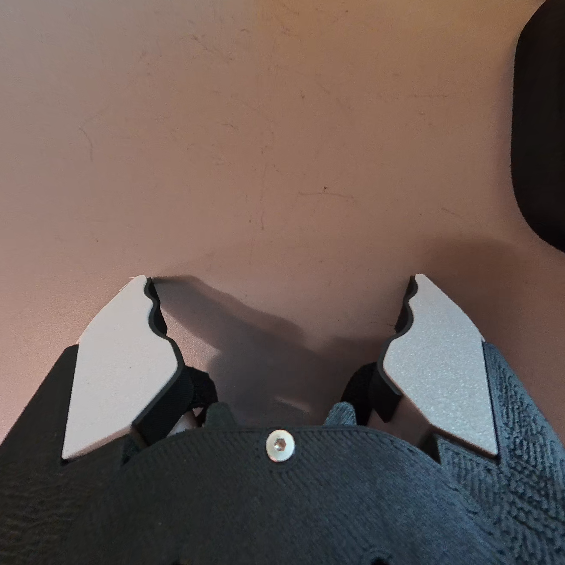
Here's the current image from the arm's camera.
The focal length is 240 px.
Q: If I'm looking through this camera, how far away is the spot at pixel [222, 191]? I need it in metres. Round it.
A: 0.14 metres
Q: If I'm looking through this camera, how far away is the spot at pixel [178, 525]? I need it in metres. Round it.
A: 0.04 metres
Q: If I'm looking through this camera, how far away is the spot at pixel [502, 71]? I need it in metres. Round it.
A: 0.16 metres
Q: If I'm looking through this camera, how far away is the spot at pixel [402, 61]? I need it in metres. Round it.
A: 0.16 metres
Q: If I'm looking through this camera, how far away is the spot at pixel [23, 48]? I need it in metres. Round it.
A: 0.16 metres
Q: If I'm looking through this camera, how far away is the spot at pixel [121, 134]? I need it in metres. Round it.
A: 0.15 metres
